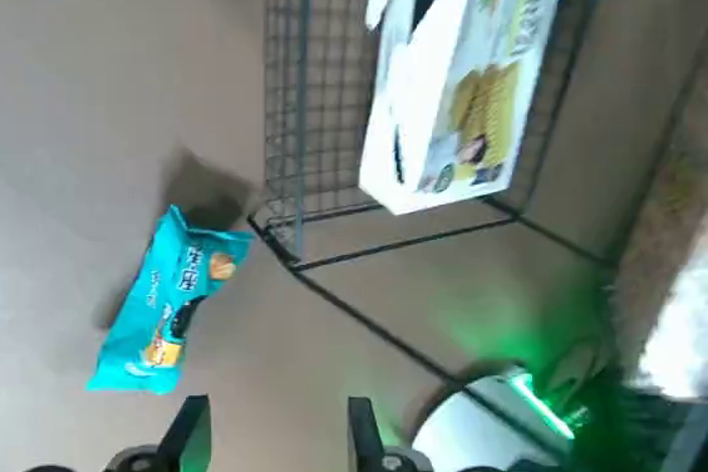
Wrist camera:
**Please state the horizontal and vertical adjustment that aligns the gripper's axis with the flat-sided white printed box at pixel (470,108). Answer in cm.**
right by 9.7 centimeters, then up by 11.7 centimeters

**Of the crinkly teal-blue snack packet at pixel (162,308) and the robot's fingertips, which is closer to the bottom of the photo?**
the robot's fingertips

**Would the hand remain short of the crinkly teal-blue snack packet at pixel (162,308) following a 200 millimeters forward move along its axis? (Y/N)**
N

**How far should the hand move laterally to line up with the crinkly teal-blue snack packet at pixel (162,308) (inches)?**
left by 2.8 inches

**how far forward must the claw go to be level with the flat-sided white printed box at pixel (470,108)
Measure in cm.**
12.4 centimeters

